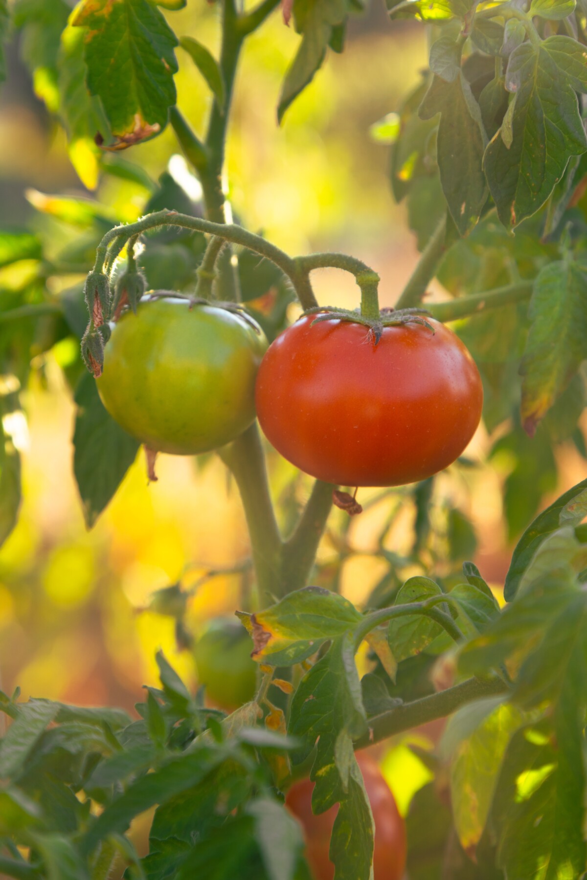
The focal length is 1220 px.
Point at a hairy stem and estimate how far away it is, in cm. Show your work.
Location: (257, 508)
Opposite edges: (241, 434), (275, 596)
Span in the image = sqrt((275 - 241)^2 + (596 - 434)^2) = 166 px
True span ≈ 6.6 cm
Depth = focal length * true span / span in the image = 1220 * 6.6 / 166 = 48.5 cm
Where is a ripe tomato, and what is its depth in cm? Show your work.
Location: (368, 400)
Opposite edges: (255, 395), (481, 406)
Span in the image = sqrt((481 - 255)^2 + (406 - 395)^2) = 226 px
True span ≈ 7.5 cm
Depth = focal length * true span / span in the image = 1220 * 7.5 / 226 = 40.5 cm
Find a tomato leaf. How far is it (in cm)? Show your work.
Location: (459, 144)
Opposite edges: (444, 60), (469, 229)
Span in the image = sqrt((469 - 444)^2 + (229 - 60)^2) = 171 px
True span ≈ 5.7 cm
Depth = focal length * true span / span in the image = 1220 * 5.7 / 171 = 40.7 cm
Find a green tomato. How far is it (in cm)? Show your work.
Location: (181, 374)
Opposite edges: (97, 381), (255, 370)
Span in the image = sqrt((255 - 97)^2 + (381 - 370)^2) = 158 px
True span ≈ 5.5 cm
Depth = focal length * true span / span in the image = 1220 * 5.5 / 158 = 42.5 cm
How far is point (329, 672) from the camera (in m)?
0.374
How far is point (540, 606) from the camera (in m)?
0.311
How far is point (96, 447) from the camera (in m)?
0.506
